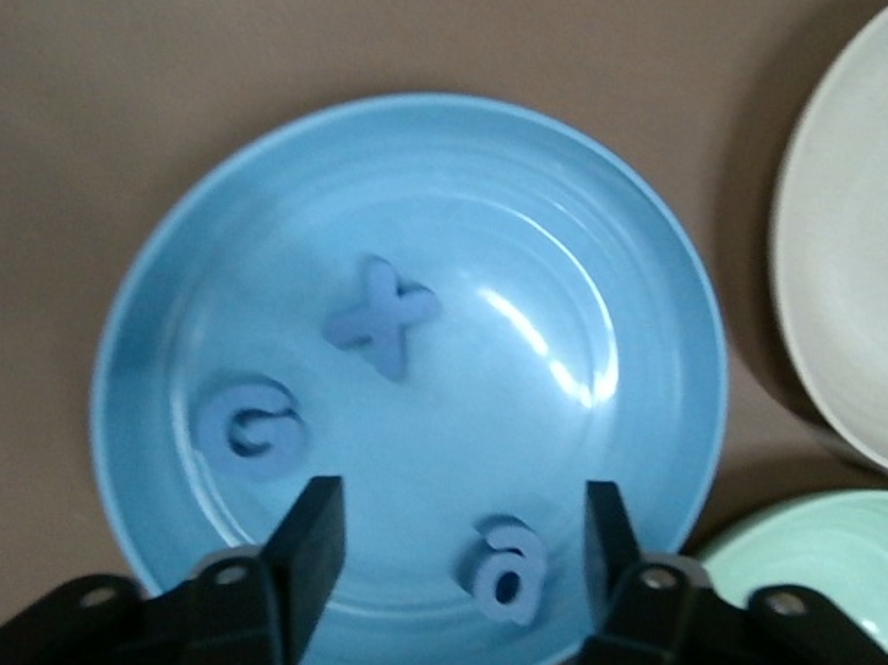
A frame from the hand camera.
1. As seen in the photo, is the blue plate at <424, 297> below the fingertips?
no
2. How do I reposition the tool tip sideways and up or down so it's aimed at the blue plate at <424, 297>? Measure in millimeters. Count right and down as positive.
(-16, -50)
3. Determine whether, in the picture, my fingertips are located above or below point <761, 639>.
above
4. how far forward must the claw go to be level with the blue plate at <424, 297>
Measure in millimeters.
59
